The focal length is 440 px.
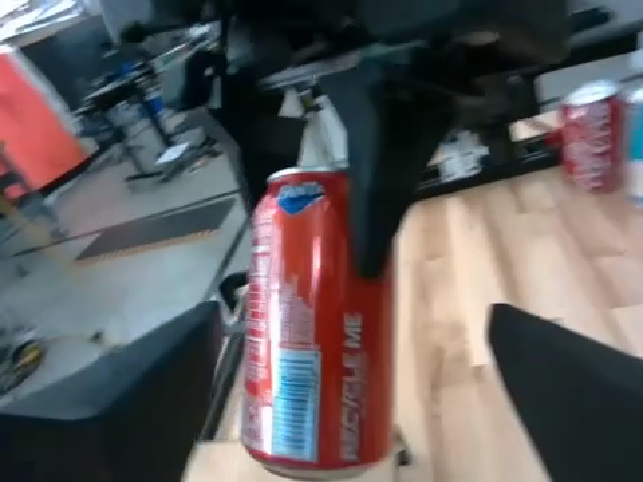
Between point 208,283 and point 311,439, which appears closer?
point 311,439

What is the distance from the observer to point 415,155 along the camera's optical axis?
164mm

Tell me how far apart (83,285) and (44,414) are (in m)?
3.46

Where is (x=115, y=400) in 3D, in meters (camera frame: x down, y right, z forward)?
(0.023, -0.029, 0.061)

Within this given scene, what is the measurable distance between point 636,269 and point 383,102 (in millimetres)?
416

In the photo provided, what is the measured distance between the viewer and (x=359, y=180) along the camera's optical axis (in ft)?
0.52

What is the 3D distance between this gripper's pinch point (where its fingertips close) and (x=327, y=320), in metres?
0.05

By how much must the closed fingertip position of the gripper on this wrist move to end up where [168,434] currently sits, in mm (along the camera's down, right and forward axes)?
(15, -37, -32)

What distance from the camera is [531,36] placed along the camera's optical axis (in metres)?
0.12

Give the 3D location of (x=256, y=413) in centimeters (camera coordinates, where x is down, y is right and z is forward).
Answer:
(6.7, -2.5, 16.6)

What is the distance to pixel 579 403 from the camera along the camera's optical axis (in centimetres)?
7.6

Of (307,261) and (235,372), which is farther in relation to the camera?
(235,372)

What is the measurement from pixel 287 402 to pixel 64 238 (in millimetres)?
4645

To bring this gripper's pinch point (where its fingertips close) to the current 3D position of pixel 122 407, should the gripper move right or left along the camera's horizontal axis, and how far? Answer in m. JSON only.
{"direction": "left", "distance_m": 0.038}

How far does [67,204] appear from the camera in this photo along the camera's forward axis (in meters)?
5.08

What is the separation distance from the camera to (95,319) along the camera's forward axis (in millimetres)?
2636

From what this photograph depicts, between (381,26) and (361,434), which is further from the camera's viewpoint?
(361,434)

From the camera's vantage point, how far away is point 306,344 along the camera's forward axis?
16.1 cm

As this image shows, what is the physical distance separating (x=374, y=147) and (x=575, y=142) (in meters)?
0.47

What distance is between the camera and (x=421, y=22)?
11.4cm

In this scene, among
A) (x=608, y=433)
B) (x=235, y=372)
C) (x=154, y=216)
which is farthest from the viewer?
(x=154, y=216)

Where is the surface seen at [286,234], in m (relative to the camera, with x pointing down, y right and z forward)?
(-0.002, -0.014, 0.170)

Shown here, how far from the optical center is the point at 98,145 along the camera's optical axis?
17.993ft

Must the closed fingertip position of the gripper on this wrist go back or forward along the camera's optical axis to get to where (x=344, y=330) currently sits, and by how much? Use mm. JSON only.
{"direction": "forward", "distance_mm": 53}

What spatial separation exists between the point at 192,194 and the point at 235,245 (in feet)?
4.25

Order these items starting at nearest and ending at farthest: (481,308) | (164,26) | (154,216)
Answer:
(164,26)
(481,308)
(154,216)

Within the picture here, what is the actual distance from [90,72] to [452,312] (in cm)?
443.3
